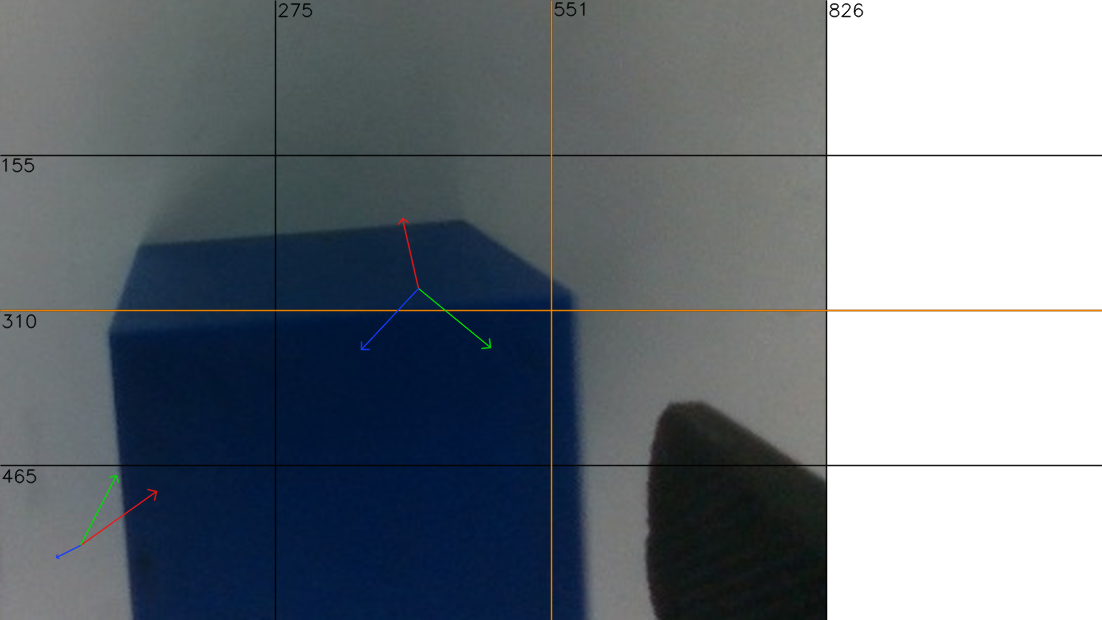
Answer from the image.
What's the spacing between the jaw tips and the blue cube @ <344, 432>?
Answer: Approximately 8 mm
